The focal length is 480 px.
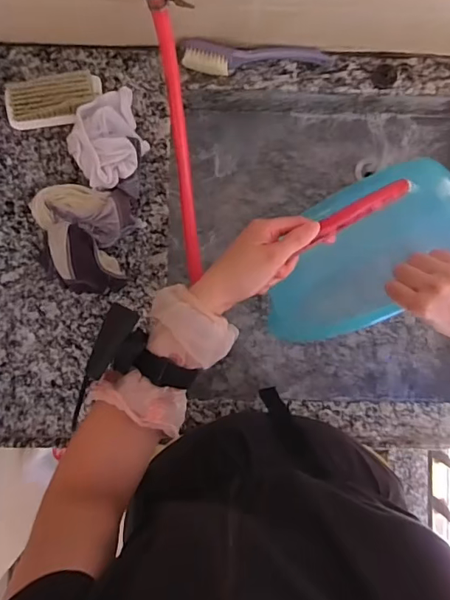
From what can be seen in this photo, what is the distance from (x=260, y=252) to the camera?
45.8cm

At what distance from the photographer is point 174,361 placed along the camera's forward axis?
45.6cm

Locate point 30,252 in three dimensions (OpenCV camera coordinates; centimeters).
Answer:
(-28.8, -7.0, 71.1)

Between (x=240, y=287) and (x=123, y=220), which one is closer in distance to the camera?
(x=240, y=287)

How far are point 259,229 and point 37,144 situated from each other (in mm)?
429

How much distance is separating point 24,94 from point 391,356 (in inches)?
29.07

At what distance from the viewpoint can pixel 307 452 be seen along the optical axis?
0.512 metres

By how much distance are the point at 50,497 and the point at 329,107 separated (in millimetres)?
761

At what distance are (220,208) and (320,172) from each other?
0.207 m

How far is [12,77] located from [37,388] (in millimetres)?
463

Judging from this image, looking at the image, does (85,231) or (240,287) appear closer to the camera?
(240,287)

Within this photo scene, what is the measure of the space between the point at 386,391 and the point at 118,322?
609 millimetres

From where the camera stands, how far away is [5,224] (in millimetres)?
709

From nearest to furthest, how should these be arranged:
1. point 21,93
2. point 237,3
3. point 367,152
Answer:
point 237,3 → point 21,93 → point 367,152

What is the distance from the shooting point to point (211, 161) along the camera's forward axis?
875 millimetres

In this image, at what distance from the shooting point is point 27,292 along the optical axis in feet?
2.320

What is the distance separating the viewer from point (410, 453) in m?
1.349

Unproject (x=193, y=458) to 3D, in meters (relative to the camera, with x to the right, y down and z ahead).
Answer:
(-0.038, 0.190, 0.576)

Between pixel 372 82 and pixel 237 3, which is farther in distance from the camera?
pixel 372 82

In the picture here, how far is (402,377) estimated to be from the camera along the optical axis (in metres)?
0.889

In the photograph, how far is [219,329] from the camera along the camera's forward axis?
459mm

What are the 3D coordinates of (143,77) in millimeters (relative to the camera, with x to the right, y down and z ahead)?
(-123, -336, 726)

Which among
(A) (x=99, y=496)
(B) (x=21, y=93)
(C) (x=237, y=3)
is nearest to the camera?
(A) (x=99, y=496)
